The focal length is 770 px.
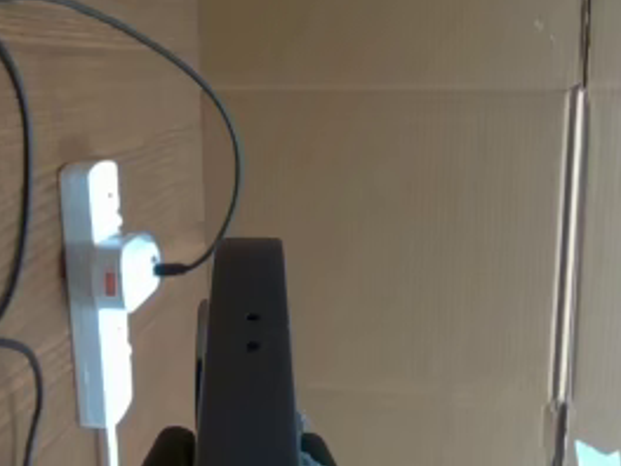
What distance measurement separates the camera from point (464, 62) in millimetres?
879

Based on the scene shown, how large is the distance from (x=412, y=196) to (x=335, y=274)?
0.14 metres

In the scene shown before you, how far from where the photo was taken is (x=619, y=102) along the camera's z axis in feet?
2.87

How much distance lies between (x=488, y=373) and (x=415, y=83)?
1.197 feet

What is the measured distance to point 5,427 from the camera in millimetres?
474

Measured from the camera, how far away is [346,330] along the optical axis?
971 mm

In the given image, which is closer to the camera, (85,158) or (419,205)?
(85,158)

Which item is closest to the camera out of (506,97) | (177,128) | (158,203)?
(158,203)

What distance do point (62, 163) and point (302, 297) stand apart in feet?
1.56

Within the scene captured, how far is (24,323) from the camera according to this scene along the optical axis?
0.49 meters

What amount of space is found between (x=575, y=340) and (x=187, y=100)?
1.772 ft

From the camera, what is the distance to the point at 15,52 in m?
0.47

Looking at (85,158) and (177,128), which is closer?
(85,158)

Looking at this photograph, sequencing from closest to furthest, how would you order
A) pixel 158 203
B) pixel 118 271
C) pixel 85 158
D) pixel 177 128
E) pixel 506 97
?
pixel 118 271 < pixel 85 158 < pixel 158 203 < pixel 177 128 < pixel 506 97

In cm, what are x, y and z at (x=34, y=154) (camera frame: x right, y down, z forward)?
(-18.7, -5.3, 50.1)

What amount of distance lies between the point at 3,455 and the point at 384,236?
1.841ft

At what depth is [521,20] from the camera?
86.2cm

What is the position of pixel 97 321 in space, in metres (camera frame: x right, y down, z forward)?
(-0.159, 0.066, 0.564)

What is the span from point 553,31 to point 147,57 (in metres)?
0.45

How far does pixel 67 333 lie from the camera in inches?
22.06

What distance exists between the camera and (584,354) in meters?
0.95

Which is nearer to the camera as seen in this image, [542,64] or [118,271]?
[118,271]

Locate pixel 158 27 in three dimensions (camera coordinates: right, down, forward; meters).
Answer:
(-0.154, -0.208, 0.756)
